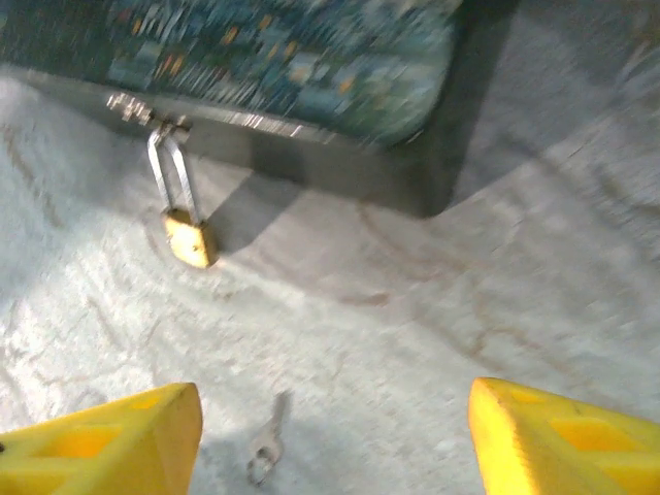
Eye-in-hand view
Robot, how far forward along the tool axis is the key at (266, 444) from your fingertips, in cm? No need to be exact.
7 centimeters
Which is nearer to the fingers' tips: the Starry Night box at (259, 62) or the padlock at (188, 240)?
the Starry Night box
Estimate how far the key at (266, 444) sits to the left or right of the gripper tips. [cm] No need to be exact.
3 centimeters left
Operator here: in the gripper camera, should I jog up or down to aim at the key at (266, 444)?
down
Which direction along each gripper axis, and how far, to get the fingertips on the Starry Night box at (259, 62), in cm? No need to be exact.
2 centimeters left, 7 centimeters up, 7 centimeters forward
